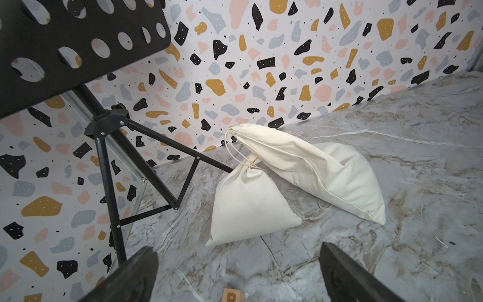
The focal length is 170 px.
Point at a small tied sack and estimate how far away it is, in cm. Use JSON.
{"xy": [250, 204], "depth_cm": 29.4}
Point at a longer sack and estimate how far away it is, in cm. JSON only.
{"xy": [326, 178], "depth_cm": 28.2}
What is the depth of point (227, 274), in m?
0.318
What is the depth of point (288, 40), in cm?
45.5
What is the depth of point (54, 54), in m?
0.193
